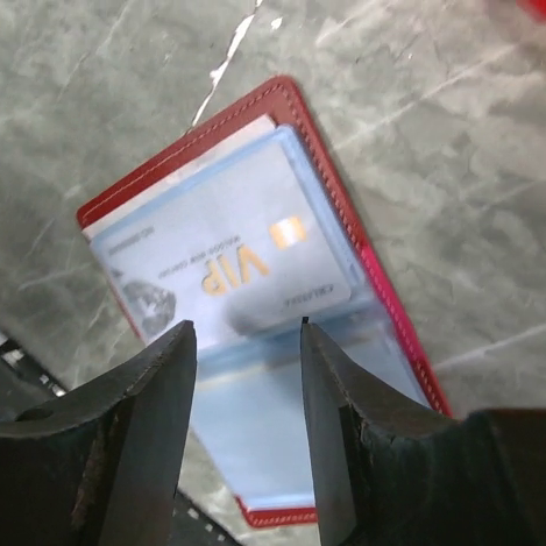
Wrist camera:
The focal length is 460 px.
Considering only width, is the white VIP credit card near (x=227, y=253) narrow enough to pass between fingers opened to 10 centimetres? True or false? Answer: true
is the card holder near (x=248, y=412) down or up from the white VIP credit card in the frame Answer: down
